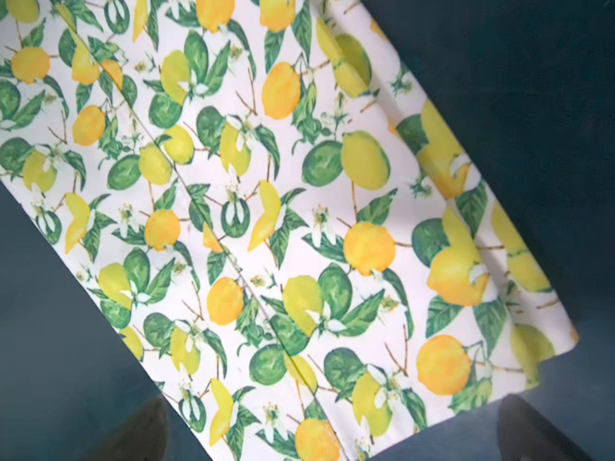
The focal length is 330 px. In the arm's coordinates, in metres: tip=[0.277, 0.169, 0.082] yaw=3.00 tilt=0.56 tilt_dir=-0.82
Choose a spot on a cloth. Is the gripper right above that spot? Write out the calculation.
Cloth: at (233, 205)
Spot straight below the gripper: (389, 326)
Gap right in the picture ≈ -0.085 m
Gap up in the picture ≈ 0.050 m
Picture right, in the arm's axes = (cos(yaw), sin(yaw)) = (cos(3.00), sin(3.00)) = (-0.990, 0.141)
Picture up, in the arm's axes = (-sin(yaw), cos(yaw)) = (-0.141, -0.990)
Move = gap right * picture right + gap up * picture up = -0.085 * (-0.990, 0.141) + 0.050 * (-0.141, -0.990) = (0.077, -0.061) m
Target = tip + move = (0.277, 0.169) + (0.077, -0.061) = (0.354, 0.108) m
Length of the move = sqrt(0.077^2 + (-0.061)^2) = 0.098 m
Lined up (within 0.02 m)? 0.098 >= 0.02, so no
